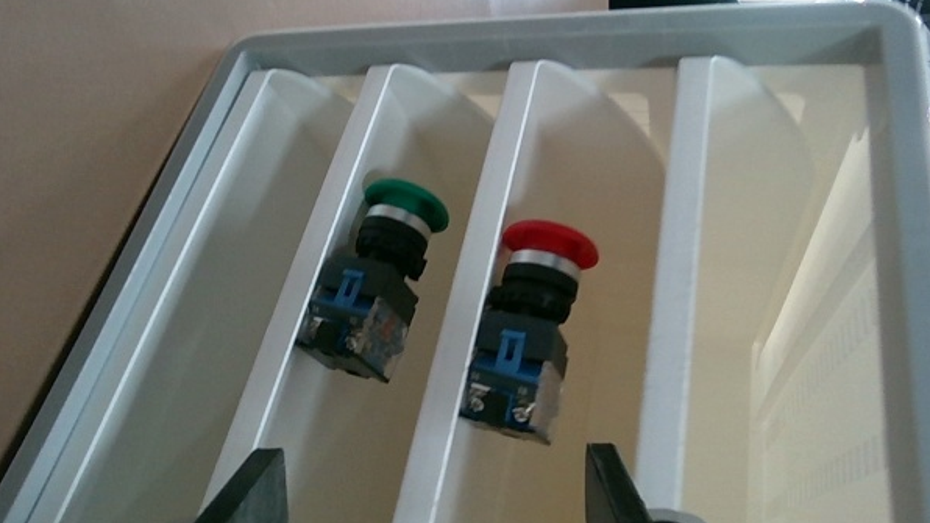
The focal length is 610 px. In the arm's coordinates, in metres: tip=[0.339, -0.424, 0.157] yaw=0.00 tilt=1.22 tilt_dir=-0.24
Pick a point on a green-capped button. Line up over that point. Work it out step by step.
Green-capped button: at (375, 280)
Going straight down, the gripper lands at: (27, 366)
Offset right in the image ≈ 0.062 m
Offset up in the image ≈ 0.025 m
Image right, in the arm's axes = (cos(yaw), sin(yaw)) = (cos(0.00), sin(0.00)) = (1.000, 0.000)
Image up, in the arm's axes = (-sin(yaw), cos(yaw)) = (0.000, 1.000)
Move = offset right × image right + offset up × image up = 0.062 × (1.000, 0.000) + 0.025 × (0.000, 1.000) = (0.062, 0.025) m
Goal = tip + move = (0.339, -0.424) + (0.062, 0.025) = (0.401, -0.399) m
Distance to move = √(0.062² + 0.025²) = 0.067 m
Already lined up (within 0.02 m)? 0.067 ≥ 0.02, so no
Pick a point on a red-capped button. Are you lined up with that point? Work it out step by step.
Red-capped button: at (526, 327)
Going straight down, the gripper lands at: (27, 366)
Offset right in the image ≈ 0.059 m
Offset up in the image ≈ 0.016 m
Image right, in the arm's axes = (cos(yaw), sin(yaw)) = (cos(0.00), sin(0.00)) = (1.000, 0.000)
Image up, in the arm's axes = (-sin(yaw), cos(yaw)) = (0.000, 1.000)
Move = offset right × image right + offset up × image up = 0.059 × (1.000, 0.000) + 0.016 × (0.000, 1.000) = (0.059, 0.016) m
Goal = tip + move = (0.339, -0.424) + (0.059, 0.016) = (0.398, -0.408) m
Distance to move = √(0.059² + 0.016²) = 0.061 m
Lined up (within 0.02 m)? 0.061 ≥ 0.02, so no
